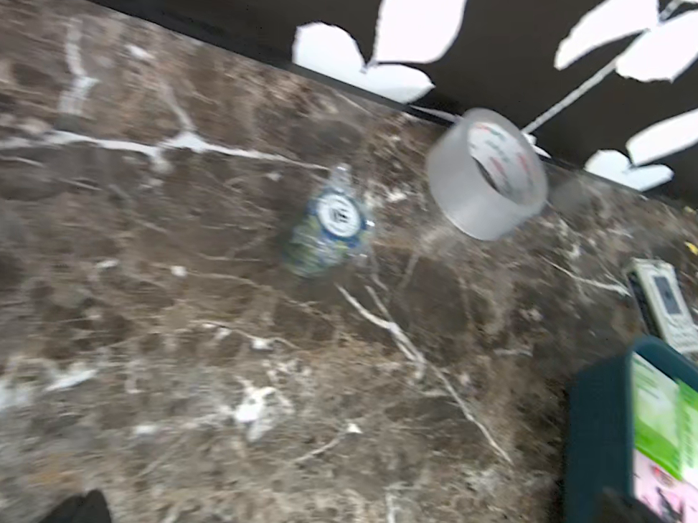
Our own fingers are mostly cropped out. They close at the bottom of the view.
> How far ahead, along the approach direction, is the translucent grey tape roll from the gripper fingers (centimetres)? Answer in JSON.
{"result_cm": 31}
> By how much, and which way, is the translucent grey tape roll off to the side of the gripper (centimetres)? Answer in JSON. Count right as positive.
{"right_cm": 9}
